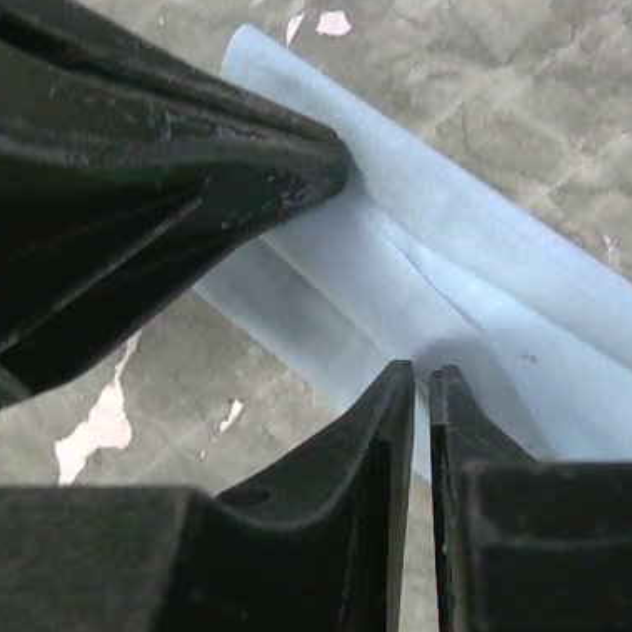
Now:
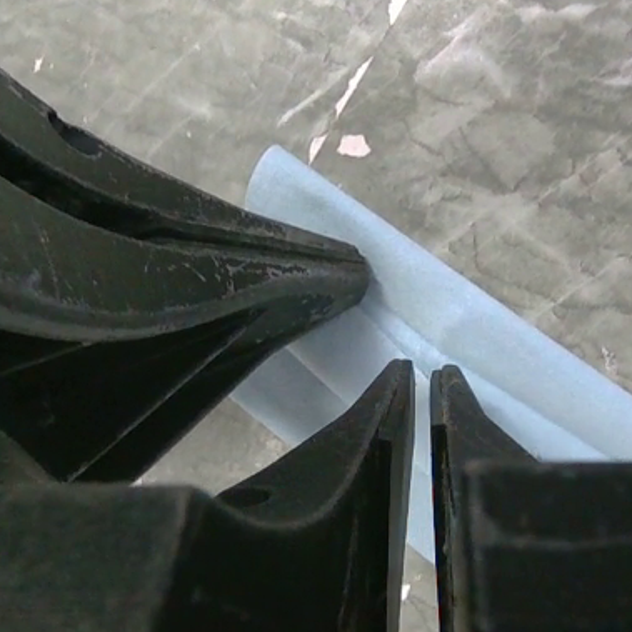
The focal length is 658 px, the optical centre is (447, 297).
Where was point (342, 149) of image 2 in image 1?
[321, 27]
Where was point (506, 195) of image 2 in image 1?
[498, 70]
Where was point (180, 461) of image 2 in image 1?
[158, 368]
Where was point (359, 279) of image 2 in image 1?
[334, 160]
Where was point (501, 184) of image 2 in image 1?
[492, 57]
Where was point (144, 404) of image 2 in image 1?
[84, 274]
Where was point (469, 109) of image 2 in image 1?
out of view
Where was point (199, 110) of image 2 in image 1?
out of view
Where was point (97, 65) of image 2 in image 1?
out of view
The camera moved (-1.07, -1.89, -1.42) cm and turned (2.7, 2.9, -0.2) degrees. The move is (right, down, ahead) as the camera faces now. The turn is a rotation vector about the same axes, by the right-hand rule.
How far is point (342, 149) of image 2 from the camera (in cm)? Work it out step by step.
Same point in image 1: (321, 27)
Lens distortion: small
Corrected for the turn = (321, 27) rotated by (-2.7, -2.9, 0.2) degrees = (290, 59)
Parallax in y = 59 - 149 = -90 px
Pixels from centre = 59 - 297 = -238 px
Depth = (focal length * move down - pixels from centre * move ahead) / parallax = (658 * (-1.89) - (-238) * (-1.42)) / (-90) = (-1243.62 - 337.96) / (-90) = -1581.58 / (-90) = 17.6 cm
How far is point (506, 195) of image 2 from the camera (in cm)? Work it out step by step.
Same point in image 1: (498, 70)
Lens distortion: small
Corrected for the turn = (498, 70) rotated by (-2.7, -2.9, 0.2) degrees = (465, 105)
Parallax in y = 105 - 195 = -90 px
Pixels from centre = 105 - 297 = -192 px
Depth = (focal length * move down - pixels from centre * move ahead) / parallax = (658 * (-1.89) - (-192) * (-1.42)) / (-90) = (-1243.62 - 272.64) / (-90) = -1516.26 / (-90) = 16.8 cm
